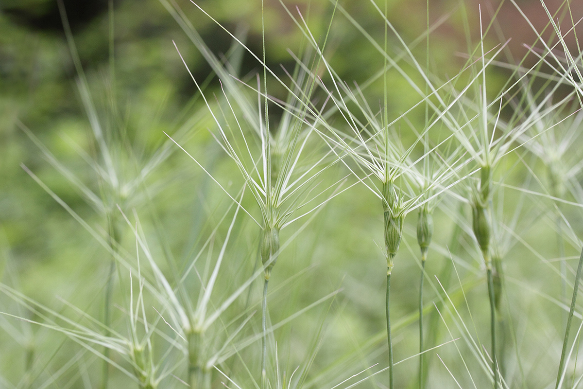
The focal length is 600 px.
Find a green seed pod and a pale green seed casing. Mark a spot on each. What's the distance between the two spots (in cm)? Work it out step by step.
Green seed pod: at (481, 225), depth ~ 13.4 cm
Pale green seed casing: at (391, 221), depth ~ 12.9 cm
Difference across the image ~ 2.1 cm
Depth difference = 13.4 - 12.9 = 0.5 cm
Total distance = sqrt(difference across the image**2 + depth difference**2) = sqrt(2.1**2 + 0.5**2) = 2.2 cm
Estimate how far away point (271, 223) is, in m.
0.130
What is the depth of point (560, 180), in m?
0.173
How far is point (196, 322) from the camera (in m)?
0.112
